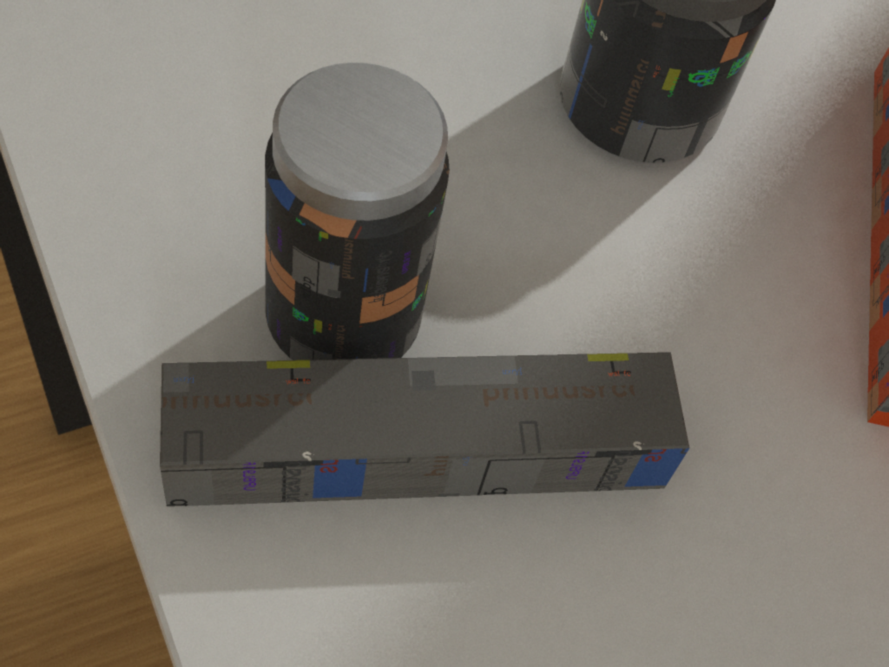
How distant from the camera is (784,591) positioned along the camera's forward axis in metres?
0.512

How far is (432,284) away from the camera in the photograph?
1.853 ft

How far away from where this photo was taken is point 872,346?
568 millimetres

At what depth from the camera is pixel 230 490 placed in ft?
1.615

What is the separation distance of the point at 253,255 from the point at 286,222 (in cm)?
10.9

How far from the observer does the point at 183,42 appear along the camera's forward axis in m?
0.616

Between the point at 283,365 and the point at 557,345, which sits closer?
the point at 283,365

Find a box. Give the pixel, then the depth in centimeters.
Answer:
[418, 427], 48.7 centimeters

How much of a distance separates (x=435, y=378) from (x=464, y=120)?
6.38 inches

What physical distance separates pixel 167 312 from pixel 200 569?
0.366 ft

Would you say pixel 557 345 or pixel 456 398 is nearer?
pixel 456 398

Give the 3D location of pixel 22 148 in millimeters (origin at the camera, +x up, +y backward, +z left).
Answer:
(80, -576, 182)

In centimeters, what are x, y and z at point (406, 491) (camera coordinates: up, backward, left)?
(-6.0, -50.7, 1.4)

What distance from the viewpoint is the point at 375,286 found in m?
0.475

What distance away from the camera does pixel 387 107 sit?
1.479 feet

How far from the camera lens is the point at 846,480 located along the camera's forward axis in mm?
540

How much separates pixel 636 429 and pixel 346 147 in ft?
0.501

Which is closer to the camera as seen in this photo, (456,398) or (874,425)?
(456,398)
